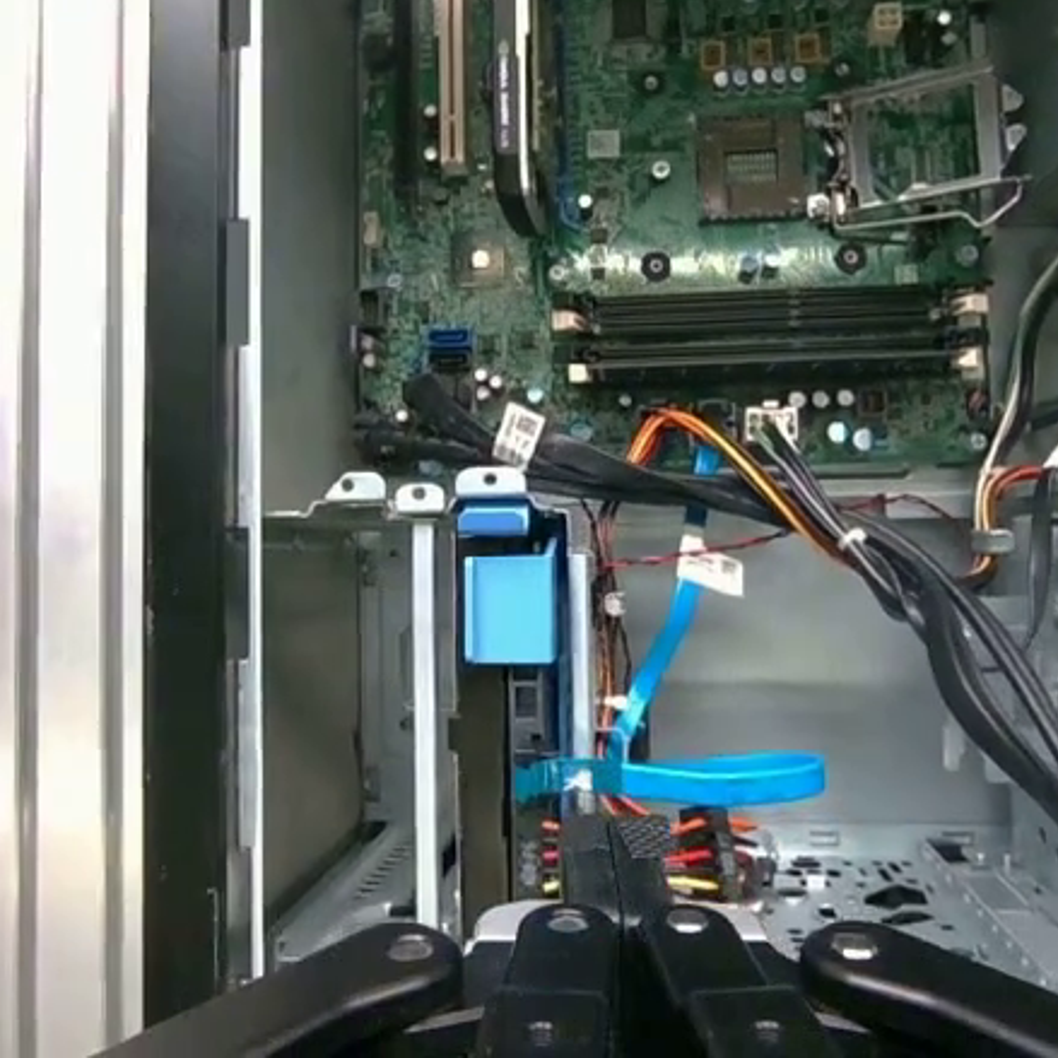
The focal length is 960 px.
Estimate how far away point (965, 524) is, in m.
0.36
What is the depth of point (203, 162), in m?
0.23
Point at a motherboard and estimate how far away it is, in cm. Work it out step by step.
Pixel: (685, 143)
Edge pixels: (363, 183), (1009, 187)
Span in pixels = sqrt((1009 - 363)^2 + (187 - 183)^2) = 646 px
Physical span: about 24.6 cm
Distance = focal length * physical span / span in pixels = 960 * 24.6 / 646 = 36.6 cm
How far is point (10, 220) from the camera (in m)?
0.43
